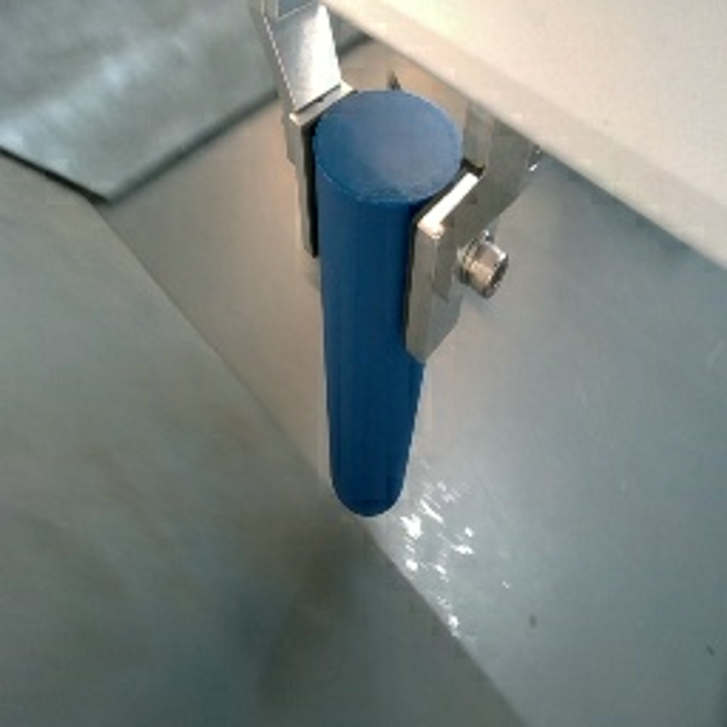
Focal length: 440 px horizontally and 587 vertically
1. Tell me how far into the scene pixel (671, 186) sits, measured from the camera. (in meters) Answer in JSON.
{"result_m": 0.061}
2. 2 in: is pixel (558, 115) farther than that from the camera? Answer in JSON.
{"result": true}
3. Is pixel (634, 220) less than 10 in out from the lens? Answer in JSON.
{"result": false}
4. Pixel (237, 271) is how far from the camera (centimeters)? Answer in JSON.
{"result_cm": 37.8}
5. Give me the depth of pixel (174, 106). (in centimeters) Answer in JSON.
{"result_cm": 43.5}
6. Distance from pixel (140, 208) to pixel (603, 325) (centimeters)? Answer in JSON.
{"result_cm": 41.6}
